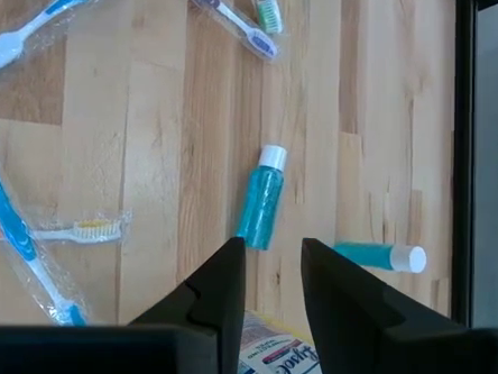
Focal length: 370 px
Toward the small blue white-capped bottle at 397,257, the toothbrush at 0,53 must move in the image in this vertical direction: down.
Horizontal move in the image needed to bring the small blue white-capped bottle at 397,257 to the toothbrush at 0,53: left.
